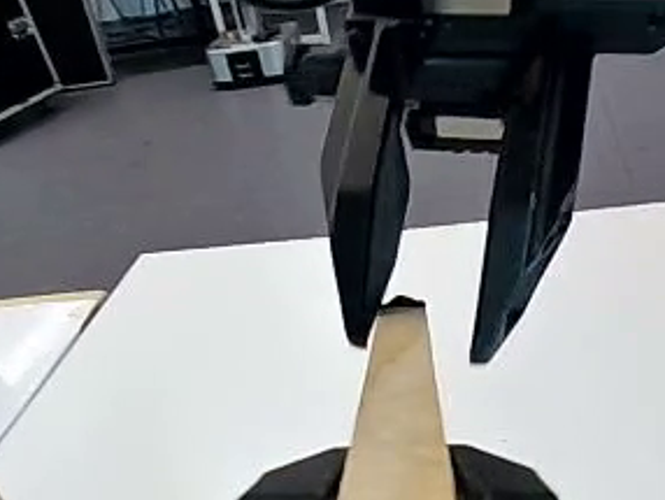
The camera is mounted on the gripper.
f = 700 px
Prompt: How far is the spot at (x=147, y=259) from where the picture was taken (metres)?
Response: 0.834 m

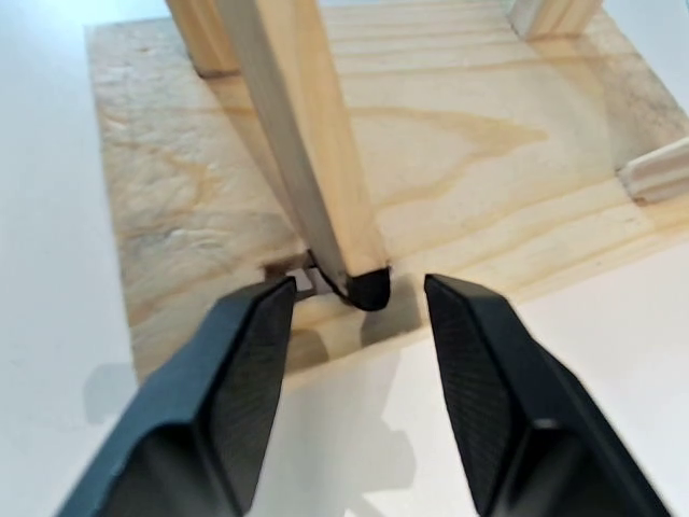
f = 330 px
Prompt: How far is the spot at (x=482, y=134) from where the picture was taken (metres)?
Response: 0.128 m

